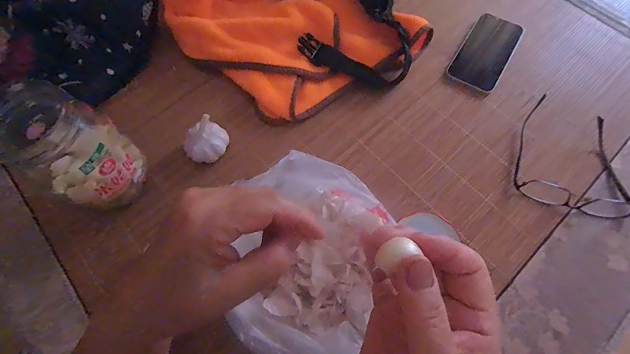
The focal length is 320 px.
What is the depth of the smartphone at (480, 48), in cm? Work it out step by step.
Edge pixels: (502, 18), (466, 85)
Actual size across the view ≈ 11.6 cm
Size in the image = √((502 - 466)² + (85 - 18)²) = 76 px
Distance from the camera = focal length · actual size / size in the image = 320 · 11.6 / 76 = 48.8 cm
